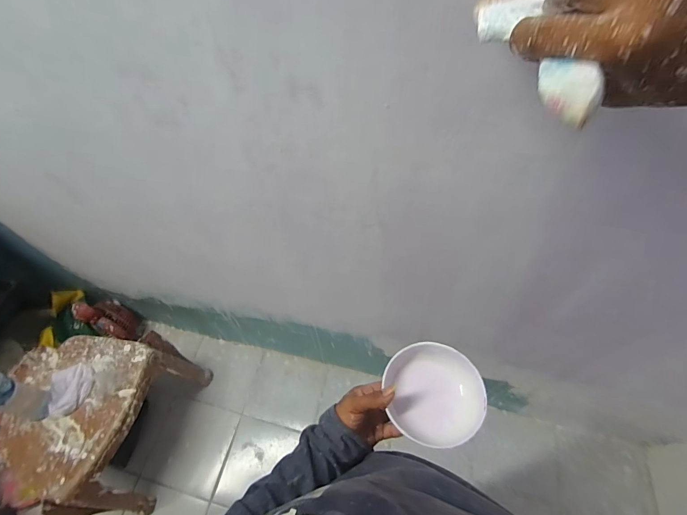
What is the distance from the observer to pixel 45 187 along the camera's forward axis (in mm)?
1084

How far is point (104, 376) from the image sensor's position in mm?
1173

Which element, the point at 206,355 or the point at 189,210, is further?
the point at 206,355

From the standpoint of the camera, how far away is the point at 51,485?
3.205 feet

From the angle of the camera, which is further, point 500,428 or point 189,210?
point 500,428

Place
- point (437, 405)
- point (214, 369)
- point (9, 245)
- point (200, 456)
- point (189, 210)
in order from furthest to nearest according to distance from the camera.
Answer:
1. point (214, 369)
2. point (200, 456)
3. point (9, 245)
4. point (189, 210)
5. point (437, 405)

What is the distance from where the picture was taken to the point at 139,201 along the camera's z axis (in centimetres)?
108.1

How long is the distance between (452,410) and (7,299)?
5.122 feet

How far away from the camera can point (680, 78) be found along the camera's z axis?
193 mm

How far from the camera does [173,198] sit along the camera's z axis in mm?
1048

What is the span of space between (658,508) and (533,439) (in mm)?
421

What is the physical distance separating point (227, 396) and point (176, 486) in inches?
14.06

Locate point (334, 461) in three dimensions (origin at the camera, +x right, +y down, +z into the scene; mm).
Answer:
(-14, 278, 495)

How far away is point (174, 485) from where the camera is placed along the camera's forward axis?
136.7cm

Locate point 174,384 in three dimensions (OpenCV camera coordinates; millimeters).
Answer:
(-666, 496, 1380)

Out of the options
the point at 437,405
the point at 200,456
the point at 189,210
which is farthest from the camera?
the point at 200,456

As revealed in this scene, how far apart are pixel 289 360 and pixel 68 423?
79.8 cm

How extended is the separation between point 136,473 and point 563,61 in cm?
167.9

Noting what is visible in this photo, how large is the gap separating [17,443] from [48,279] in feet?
1.95

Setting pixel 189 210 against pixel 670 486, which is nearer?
pixel 189 210

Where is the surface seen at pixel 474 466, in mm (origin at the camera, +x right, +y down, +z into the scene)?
(473, 763, 1352)

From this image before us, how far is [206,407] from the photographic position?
4.770 ft

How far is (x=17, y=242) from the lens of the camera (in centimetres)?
122.8
